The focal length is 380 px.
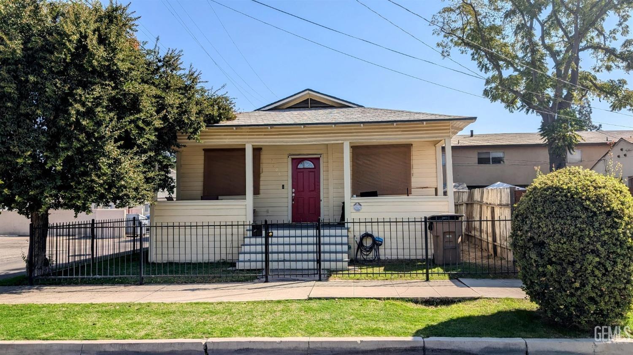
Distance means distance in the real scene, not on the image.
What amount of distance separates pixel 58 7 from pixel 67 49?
1.30 metres

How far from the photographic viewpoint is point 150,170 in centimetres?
948

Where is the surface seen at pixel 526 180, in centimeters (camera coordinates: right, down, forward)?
(1585, 21, 2836)

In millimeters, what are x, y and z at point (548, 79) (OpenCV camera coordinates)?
(13700, -5786, 22156)

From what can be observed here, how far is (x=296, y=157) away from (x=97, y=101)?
6.19 metres

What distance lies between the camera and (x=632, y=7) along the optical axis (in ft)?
69.1

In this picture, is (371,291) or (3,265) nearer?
(371,291)

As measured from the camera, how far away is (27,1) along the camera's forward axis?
8.12m

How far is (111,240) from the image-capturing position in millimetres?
20422

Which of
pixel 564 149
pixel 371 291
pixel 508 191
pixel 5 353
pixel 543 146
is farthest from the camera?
pixel 543 146

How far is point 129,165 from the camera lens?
27.3ft

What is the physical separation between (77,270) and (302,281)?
6.60 meters

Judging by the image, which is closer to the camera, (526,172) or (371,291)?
(371,291)

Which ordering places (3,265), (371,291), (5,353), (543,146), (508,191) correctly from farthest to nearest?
(543,146) > (3,265) > (508,191) > (371,291) > (5,353)

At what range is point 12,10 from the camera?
25.6 ft

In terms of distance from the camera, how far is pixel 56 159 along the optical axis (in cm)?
743

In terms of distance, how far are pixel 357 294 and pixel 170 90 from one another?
7.36 meters

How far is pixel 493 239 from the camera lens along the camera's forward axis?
10672 millimetres

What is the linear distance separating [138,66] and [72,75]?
1586 millimetres

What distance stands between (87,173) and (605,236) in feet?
29.2

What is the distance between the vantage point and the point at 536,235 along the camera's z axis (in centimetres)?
506

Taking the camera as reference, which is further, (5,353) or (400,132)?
(400,132)

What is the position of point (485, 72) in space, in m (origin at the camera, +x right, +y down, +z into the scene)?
(11.23, -6.98, 24.91)
